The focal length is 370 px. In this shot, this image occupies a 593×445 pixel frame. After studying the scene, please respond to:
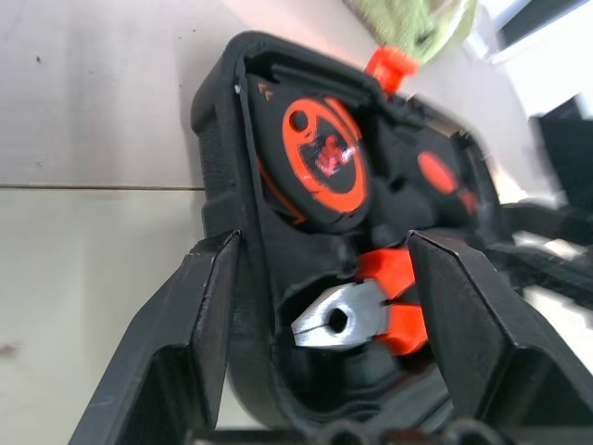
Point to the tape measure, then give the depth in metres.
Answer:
[324,163], 0.134 metres

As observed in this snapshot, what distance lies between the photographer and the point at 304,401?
104 mm

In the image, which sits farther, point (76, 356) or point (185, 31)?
point (185, 31)

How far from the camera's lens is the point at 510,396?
62 millimetres

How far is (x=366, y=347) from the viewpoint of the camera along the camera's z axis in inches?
4.97

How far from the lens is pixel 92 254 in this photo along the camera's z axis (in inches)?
4.13

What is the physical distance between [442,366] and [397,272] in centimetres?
6.2

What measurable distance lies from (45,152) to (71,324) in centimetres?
5.0

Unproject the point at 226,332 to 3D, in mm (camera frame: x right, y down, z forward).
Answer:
(-17, 26, 89)

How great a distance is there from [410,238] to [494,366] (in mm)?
56

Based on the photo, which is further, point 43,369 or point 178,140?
point 178,140

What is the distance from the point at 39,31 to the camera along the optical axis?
11.3 cm

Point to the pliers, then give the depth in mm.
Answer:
[367, 315], 128 mm

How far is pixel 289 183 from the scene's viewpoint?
0.392 ft

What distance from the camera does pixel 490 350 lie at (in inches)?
2.49

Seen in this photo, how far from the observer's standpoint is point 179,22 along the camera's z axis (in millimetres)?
151

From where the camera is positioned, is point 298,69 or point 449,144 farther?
point 449,144

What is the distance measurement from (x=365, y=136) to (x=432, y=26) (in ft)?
0.662

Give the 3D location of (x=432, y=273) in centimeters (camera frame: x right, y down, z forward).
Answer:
(3.3, 1.2, 8.9)
